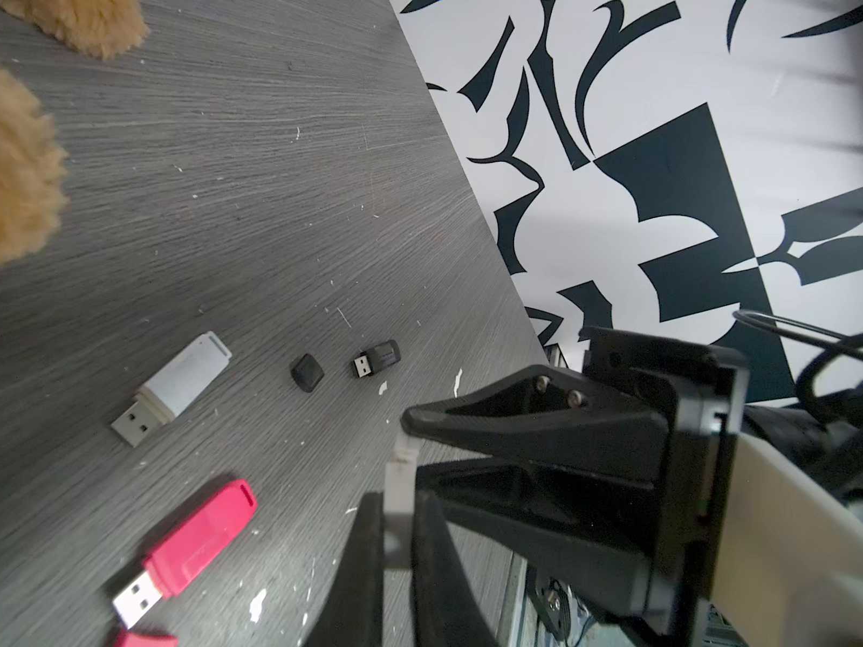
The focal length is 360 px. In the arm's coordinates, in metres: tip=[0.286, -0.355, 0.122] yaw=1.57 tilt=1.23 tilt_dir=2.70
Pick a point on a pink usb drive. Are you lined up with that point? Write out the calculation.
Pink usb drive: at (175, 562)
Where the gripper would land if it went straight down: (213, 528)
Gap right in the image ≈ -0.012 m
Gap up in the image ≈ -0.011 m
Image right, in the arm's axes = (cos(yaw), sin(yaw)) = (cos(1.57), sin(1.57)) = (0.001, 1.000)
Image up, in the arm's axes = (-sin(yaw), cos(yaw)) = (-1.000, 0.001)
Move = gap right · image right + gap up · image up = -0.012 · (0.001, 1.000) + (-0.011) · (-1.000, 0.001) = (0.011, -0.012) m
New position = tip + move = (0.286, -0.355) + (0.011, -0.012) = (0.297, -0.367) m
Length of the move = √(0.011² + (-0.012)²) = 0.016 m
Lined up (within 0.02 m)? 0.016 < 0.02, so yes
